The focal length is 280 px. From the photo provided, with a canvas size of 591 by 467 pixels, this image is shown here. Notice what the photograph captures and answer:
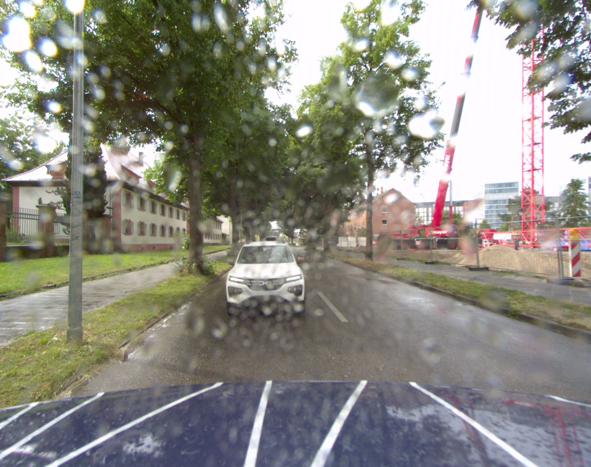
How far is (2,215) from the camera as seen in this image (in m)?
14.2

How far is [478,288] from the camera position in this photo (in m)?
8.89

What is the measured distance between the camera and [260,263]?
714cm

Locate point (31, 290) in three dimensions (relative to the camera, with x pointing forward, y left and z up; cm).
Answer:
(696, 720, -155)

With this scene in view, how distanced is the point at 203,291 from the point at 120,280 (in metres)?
4.01

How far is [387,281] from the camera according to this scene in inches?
448

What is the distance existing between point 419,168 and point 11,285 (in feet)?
64.7

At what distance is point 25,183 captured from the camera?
25.2 m

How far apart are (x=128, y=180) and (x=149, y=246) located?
8311 mm

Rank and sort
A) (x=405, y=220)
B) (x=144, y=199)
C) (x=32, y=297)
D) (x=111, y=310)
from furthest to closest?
(x=405, y=220) > (x=144, y=199) > (x=32, y=297) > (x=111, y=310)

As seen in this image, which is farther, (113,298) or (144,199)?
(144,199)

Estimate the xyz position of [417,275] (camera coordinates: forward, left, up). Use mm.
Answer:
(11870, -4909, -1728)

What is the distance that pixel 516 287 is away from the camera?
30.5 feet

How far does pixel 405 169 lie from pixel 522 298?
11720 mm

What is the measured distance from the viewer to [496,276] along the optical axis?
11.4m

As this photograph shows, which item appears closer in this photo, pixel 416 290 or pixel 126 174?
pixel 416 290

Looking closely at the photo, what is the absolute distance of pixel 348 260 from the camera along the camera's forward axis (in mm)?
20038

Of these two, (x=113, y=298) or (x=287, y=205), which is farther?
(x=287, y=205)

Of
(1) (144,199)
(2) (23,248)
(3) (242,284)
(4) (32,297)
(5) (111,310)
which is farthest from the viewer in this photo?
(1) (144,199)

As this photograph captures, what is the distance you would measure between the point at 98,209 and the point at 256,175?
13.9 meters

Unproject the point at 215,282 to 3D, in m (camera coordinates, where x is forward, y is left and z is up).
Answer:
(10.59, 3.12, -1.89)

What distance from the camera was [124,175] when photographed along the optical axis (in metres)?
29.0

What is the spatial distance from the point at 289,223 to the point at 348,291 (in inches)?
2812
